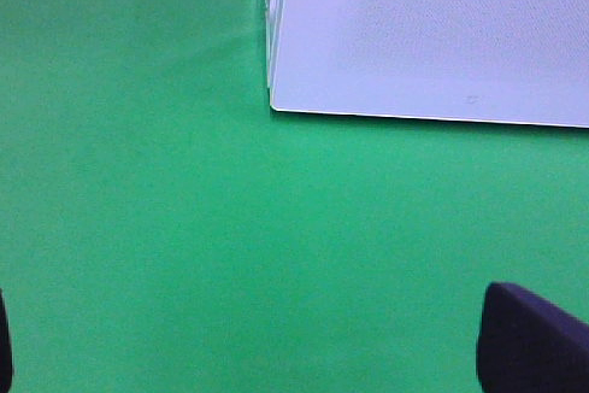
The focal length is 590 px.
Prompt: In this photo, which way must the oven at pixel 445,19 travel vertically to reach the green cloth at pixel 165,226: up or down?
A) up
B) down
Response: B)

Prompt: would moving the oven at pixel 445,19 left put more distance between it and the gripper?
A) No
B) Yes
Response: A)

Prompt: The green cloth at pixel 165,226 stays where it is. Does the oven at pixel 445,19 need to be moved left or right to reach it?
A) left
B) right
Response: A)

